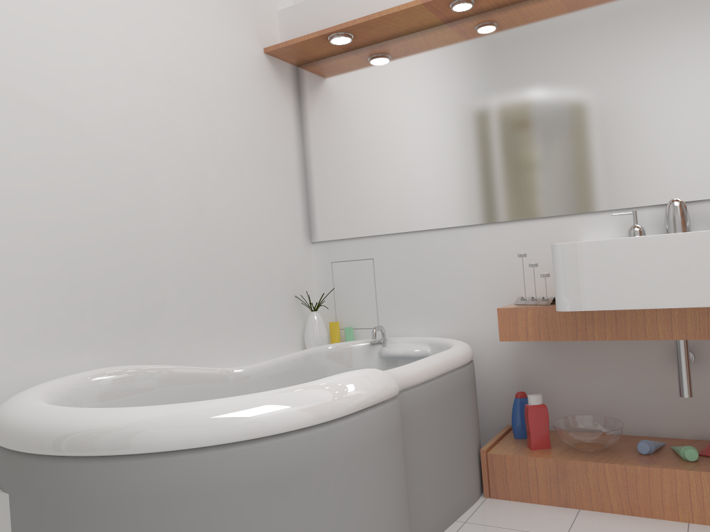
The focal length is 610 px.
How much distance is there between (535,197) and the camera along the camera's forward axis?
251 cm

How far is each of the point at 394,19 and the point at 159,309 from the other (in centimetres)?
152

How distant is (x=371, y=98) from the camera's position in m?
2.88

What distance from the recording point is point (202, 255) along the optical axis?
242 cm

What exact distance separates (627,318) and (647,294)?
0.74 feet

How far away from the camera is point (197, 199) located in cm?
242

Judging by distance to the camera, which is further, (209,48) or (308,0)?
(308,0)

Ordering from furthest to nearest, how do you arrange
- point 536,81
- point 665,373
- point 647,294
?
point 536,81 > point 665,373 > point 647,294

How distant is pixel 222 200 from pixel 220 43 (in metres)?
0.68

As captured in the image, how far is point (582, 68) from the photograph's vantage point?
7.88ft

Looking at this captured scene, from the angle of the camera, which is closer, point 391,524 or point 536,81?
point 391,524

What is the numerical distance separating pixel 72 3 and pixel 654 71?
2047mm

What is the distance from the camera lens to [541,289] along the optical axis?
2522 mm

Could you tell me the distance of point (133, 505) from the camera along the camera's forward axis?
45.2 inches

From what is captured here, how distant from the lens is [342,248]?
299cm

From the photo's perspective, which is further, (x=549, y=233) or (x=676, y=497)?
(x=549, y=233)

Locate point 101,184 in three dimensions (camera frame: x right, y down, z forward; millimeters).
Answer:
(-842, -271, 2042)

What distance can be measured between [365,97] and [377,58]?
18cm

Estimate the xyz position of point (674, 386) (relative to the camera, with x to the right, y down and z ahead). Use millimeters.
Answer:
(1188, 448, 2288)

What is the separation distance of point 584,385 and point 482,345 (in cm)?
44

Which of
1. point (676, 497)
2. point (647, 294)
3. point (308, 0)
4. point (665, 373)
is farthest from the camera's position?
point (308, 0)

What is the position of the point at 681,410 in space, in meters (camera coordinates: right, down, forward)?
(1.21, 0.54, 2.28)

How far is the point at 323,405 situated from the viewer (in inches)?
50.5
